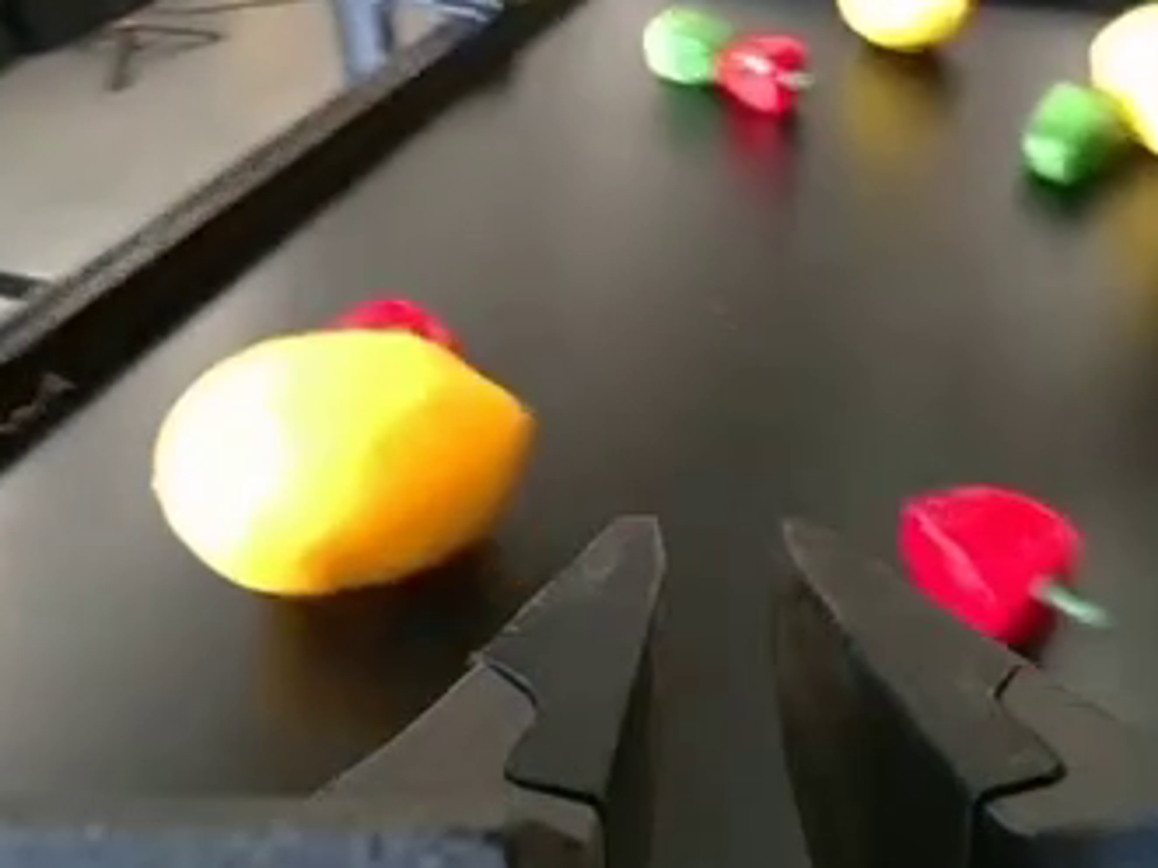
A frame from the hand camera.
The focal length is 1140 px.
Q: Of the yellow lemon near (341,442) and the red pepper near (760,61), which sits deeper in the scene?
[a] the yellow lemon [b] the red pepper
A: b
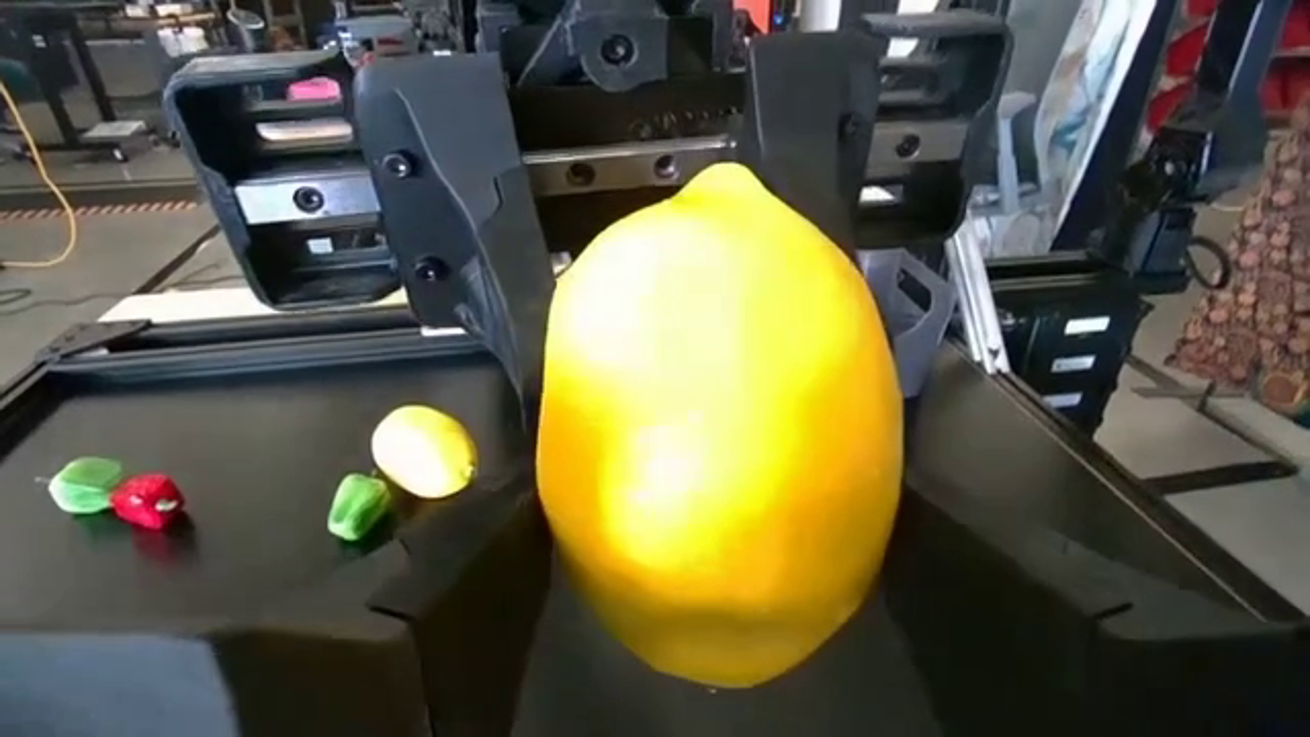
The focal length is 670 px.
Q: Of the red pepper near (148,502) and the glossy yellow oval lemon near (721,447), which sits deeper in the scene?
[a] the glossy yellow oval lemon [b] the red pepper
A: b
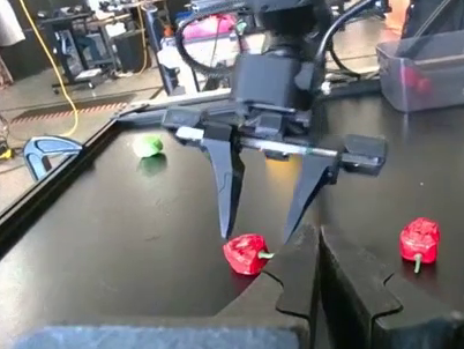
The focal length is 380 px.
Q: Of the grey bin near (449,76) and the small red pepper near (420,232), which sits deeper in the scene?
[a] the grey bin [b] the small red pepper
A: a
